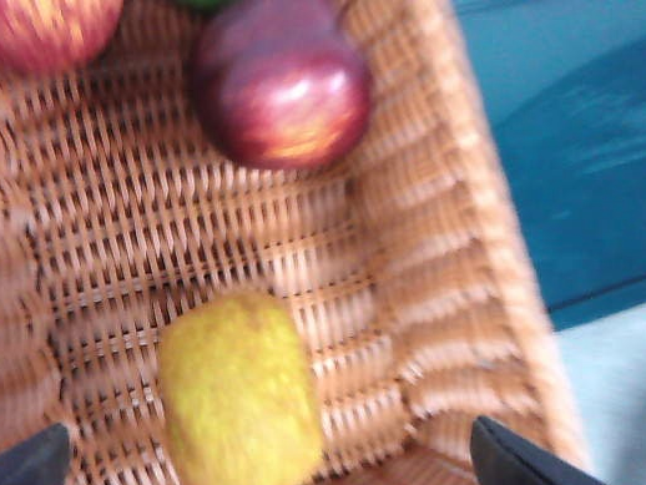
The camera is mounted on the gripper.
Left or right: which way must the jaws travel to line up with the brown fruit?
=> left
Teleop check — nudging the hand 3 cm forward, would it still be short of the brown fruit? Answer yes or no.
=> yes
